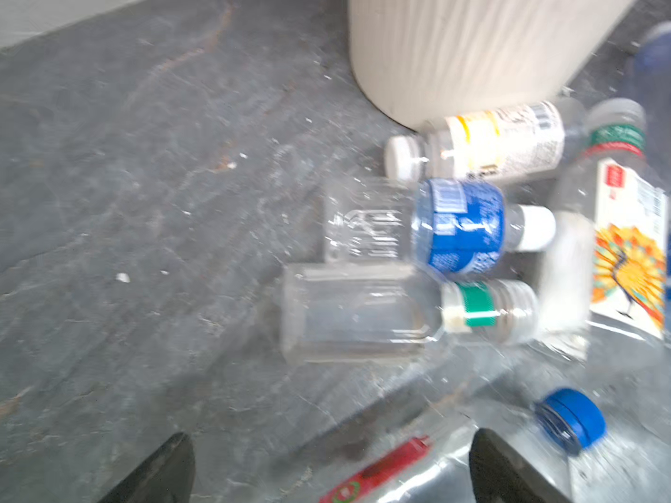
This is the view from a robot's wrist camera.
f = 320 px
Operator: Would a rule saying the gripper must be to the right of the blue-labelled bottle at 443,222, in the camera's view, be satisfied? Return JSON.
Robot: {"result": "no"}
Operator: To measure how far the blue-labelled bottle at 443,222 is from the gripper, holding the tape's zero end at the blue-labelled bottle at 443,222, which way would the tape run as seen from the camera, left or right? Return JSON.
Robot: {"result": "left"}
